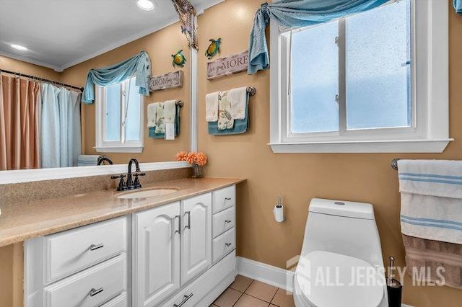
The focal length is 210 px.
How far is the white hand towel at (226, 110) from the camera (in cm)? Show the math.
Edges: (223, 91), (226, 129)
True span ≈ 34.7 cm
Span in pixels = √((226 - 223)² + (129 - 91)²) = 38 px
Distance = focal length · true span / span in pixels = 210 · 34.7 / 38 = 191.8 cm
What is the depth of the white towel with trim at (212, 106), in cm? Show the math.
Edges: (211, 92), (211, 121)
True span ≈ 27.1 cm
Span in pixels = 121 - 92 = 29 px
Distance = focal length · true span / span in pixels = 210 · 27.1 / 29 = 196.2 cm
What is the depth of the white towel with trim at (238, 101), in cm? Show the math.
Edges: (238, 87), (238, 119)
True span ≈ 27.5 cm
Span in pixels = 119 - 87 = 32 px
Distance = focal length · true span / span in pixels = 210 · 27.5 / 32 = 180.5 cm
